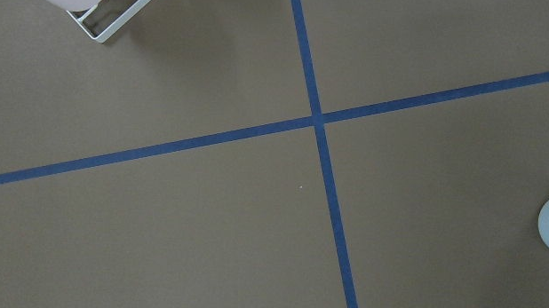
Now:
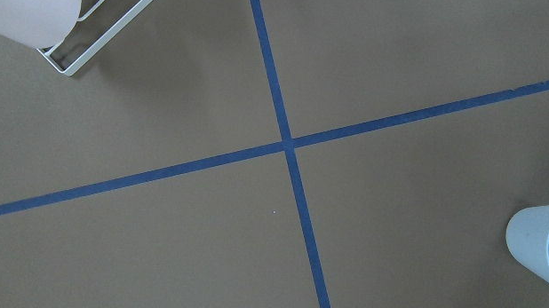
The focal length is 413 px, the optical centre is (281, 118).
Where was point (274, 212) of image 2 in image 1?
[301, 187]
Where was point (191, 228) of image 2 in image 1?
[218, 199]
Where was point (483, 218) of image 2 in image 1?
[516, 203]
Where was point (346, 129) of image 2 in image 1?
[379, 106]
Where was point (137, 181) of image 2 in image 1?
[165, 150]
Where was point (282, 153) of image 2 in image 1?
[312, 128]
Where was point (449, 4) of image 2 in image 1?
out of view
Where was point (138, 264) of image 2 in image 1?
[164, 231]
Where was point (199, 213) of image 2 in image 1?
[226, 184]
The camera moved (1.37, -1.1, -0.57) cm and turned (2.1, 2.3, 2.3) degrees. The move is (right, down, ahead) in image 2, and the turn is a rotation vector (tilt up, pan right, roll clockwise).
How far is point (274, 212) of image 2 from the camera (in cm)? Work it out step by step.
Same point in image 1: (301, 187)
Lens distortion: small
Corrected for the turn = (301, 187) rotated by (-2.1, -2.3, -2.3) degrees = (288, 202)
Shift in x = 288 − 274 = 14 px
Pixels from centre = 288 − 281 = 7 px
Depth = (focal length × move right − pixels from centre × move ahead) / shift = (413 × 1.37 − 7 × (-0.57)) / 14 = (565.81 − (-3.99)) / 14 = 569.8 / 14 = 40.7 cm
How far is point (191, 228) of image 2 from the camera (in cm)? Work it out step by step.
Same point in image 1: (218, 199)
Lens distortion: small
Corrected for the turn = (218, 199) rotated by (-2.1, -2.3, -2.3) degrees = (204, 218)
Shift in x = 204 − 191 = 13 px
Pixels from centre = 204 − 281 = -77 px
Depth = (focal length × move right − pixels from centre × move ahead) / shift = (413 × 1.37 − (-77) × (-0.57)) / 13 = (565.81 − 43.89) / 13 = 521.92 / 13 = 40.1 cm
